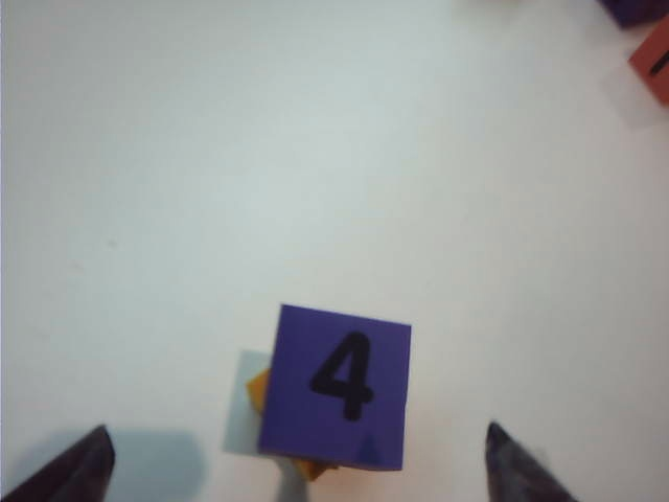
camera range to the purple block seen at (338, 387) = 169 millimetres
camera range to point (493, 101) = 370 millimetres
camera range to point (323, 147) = 329 millimetres
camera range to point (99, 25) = 341 millimetres
